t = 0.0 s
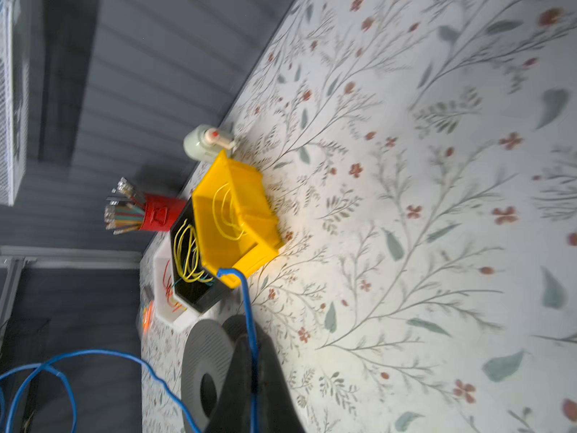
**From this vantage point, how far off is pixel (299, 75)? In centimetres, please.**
39.3cm

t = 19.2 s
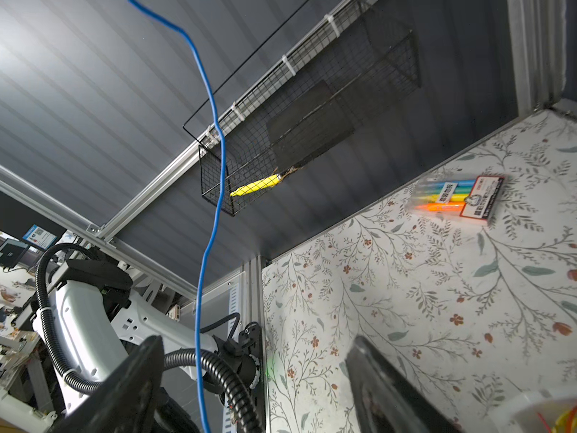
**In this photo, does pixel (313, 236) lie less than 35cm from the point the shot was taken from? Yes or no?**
no

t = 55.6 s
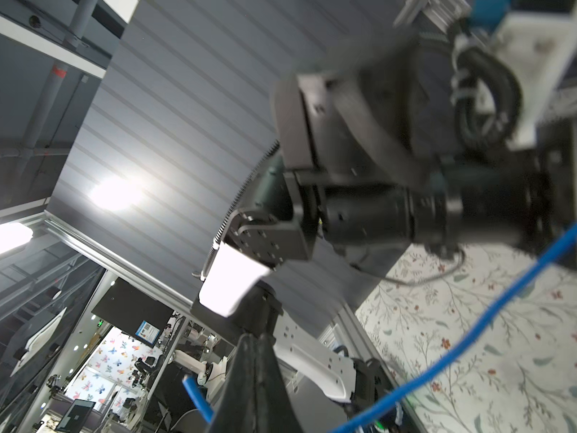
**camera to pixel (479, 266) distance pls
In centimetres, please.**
56.2cm

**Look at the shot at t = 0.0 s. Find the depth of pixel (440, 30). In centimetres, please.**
25.8cm

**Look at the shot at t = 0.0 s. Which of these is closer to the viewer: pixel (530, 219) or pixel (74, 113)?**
pixel (530, 219)

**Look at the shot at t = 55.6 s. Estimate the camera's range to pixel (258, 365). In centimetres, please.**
7.6cm

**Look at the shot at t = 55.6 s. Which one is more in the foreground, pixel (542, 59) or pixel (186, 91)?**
pixel (542, 59)

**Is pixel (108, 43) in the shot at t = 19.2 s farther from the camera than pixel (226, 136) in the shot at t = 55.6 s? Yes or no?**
no

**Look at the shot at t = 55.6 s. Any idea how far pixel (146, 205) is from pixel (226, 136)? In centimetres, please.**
30.2cm

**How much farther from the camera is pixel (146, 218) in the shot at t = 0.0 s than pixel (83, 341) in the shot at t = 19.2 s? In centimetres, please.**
30.7cm

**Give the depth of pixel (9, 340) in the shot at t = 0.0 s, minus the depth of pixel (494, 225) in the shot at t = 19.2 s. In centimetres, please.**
12.4cm

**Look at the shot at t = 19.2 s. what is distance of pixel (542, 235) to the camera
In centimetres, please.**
42.8cm

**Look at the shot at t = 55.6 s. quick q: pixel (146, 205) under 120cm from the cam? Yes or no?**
yes

